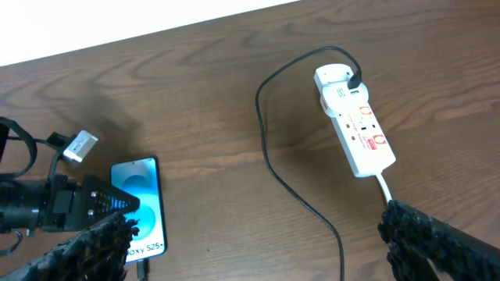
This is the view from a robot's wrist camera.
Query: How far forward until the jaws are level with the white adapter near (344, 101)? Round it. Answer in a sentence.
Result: Projected onto the approach axis, the distance from the fingertips to the white adapter near (344, 101) comes to 32 cm.
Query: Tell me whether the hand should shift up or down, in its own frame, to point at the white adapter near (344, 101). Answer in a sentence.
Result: In gripper coordinates, pointing straight at the white adapter near (344, 101) requires the gripper to move down.
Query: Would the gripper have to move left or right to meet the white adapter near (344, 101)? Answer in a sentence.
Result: Relative to the end effector, the white adapter near (344, 101) falls on the right.
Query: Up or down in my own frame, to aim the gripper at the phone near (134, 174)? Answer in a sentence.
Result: In gripper coordinates, the vertical direction toward the phone near (134, 174) is down.
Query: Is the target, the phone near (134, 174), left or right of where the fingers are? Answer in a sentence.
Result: The phone near (134, 174) lies to the gripper's left.
